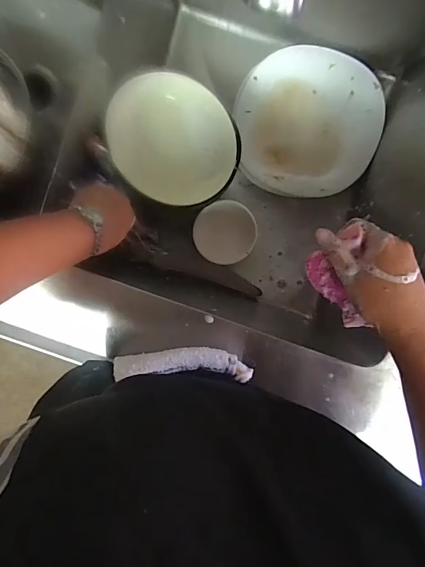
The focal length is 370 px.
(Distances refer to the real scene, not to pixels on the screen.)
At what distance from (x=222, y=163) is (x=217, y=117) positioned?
7.2 cm

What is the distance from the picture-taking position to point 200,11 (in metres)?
0.685

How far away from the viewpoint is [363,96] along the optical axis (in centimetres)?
69.0

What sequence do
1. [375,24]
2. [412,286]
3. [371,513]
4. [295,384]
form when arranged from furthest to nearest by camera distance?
[375,24], [295,384], [412,286], [371,513]

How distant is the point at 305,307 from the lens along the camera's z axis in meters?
0.755

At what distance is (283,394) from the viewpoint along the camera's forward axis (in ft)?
1.512

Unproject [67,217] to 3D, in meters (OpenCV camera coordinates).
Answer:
(-0.150, -0.069, 0.378)

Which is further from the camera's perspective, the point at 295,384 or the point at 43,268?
the point at 295,384

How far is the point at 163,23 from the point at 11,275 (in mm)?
572

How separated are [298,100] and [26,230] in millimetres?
572

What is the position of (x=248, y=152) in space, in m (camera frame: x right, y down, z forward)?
(0.067, -0.249, 0.706)

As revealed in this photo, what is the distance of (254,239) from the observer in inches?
27.09

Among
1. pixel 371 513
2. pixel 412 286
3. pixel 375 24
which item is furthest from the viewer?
pixel 375 24

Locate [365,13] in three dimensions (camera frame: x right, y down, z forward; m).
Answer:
(0.261, -0.459, 0.635)

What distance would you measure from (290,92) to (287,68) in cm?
4.3

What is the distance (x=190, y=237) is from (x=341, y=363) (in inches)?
13.68

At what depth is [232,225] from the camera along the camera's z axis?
67.7 centimetres

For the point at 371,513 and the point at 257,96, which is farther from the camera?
the point at 257,96

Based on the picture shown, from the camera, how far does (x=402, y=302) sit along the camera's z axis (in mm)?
341

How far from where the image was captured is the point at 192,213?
2.202 ft

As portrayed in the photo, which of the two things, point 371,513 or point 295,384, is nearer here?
point 371,513

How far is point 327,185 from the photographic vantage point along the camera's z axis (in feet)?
2.288

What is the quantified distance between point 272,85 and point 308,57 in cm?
8.5
